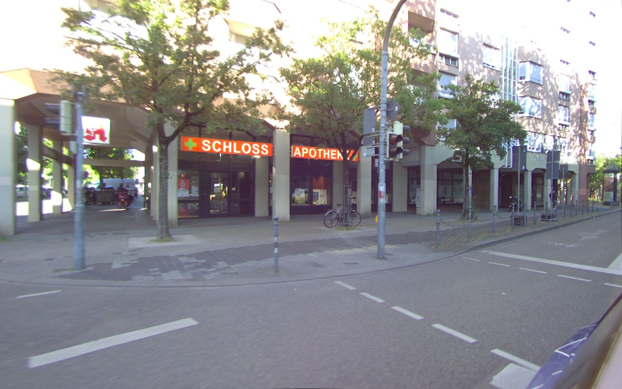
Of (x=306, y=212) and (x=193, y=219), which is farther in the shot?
(x=306, y=212)

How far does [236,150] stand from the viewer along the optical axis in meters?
13.9

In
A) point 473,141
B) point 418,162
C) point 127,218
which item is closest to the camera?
point 127,218

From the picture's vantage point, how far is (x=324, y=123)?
485 inches

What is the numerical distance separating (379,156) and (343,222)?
18.6ft

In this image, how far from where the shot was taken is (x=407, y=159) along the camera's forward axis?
70.8 feet

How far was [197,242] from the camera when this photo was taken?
29.5ft

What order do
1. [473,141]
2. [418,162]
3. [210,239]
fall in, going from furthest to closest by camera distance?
[418,162] → [473,141] → [210,239]

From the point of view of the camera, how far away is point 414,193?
22.6 meters

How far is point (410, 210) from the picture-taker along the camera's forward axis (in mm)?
21638

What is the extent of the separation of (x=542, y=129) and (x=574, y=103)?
20.0 ft

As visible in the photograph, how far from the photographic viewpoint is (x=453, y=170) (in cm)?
2471

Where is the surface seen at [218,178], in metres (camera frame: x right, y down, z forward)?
(-6.40, -0.87, 23.19)

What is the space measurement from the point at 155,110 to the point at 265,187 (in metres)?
8.65

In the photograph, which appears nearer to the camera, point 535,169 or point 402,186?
point 402,186

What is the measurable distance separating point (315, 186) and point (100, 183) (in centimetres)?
2257

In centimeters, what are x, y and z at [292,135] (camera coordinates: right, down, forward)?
(-83, -299, 1815)

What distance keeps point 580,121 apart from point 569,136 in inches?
93.8

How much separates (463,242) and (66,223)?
1493 centimetres

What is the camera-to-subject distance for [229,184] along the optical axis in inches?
654

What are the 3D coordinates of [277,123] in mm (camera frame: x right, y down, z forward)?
(-1360, -2962, 14662)

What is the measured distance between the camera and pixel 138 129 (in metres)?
17.4

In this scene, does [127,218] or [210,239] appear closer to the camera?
[210,239]
